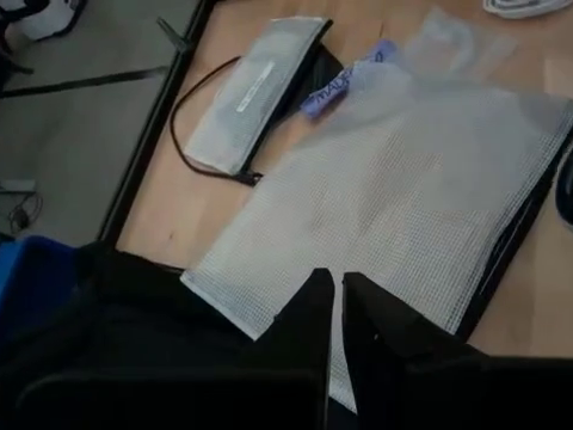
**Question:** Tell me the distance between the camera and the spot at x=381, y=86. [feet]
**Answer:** 1.4 feet

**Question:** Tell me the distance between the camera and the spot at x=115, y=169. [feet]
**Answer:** 6.9 feet

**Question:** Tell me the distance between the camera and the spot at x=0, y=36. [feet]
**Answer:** 10.6 feet

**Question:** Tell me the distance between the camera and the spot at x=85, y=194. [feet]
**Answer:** 7.0 feet

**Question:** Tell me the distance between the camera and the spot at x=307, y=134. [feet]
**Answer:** 1.5 feet

